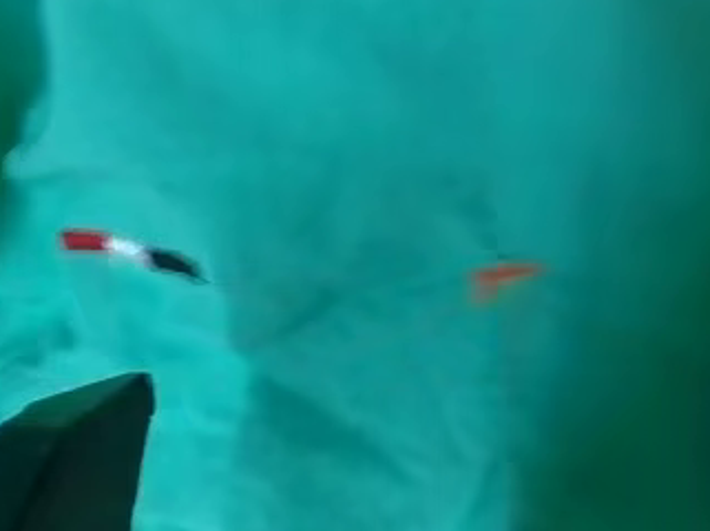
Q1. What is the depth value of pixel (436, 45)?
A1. About 8.4 centimetres

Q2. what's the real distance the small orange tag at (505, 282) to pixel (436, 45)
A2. About 2.3 centimetres

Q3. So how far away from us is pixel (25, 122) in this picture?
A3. About 12.6 centimetres

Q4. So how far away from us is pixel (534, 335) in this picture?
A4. About 8.5 centimetres

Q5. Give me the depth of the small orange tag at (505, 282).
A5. About 8.6 centimetres

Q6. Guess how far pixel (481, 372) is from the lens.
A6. About 9.0 centimetres

